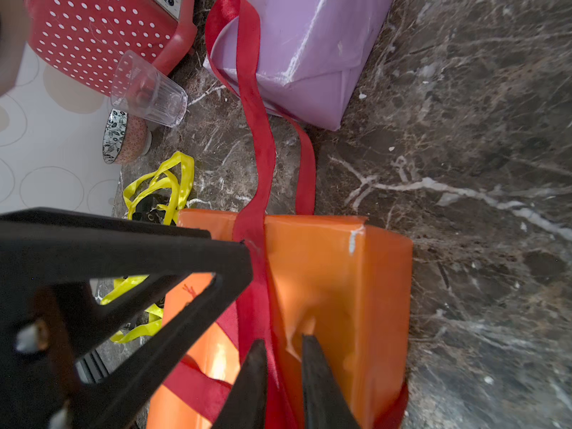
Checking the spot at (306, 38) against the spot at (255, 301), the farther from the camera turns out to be the spot at (306, 38).
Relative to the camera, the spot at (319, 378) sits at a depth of 7.2 centimeters.
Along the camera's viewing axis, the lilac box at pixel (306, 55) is 16.7 centimeters out.
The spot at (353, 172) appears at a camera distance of 21.4 centimeters.
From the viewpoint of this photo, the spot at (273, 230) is 11.7 centimeters away.
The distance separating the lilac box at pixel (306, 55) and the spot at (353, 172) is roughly 9.5 centimeters.
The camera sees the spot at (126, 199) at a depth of 47.7 centimeters.
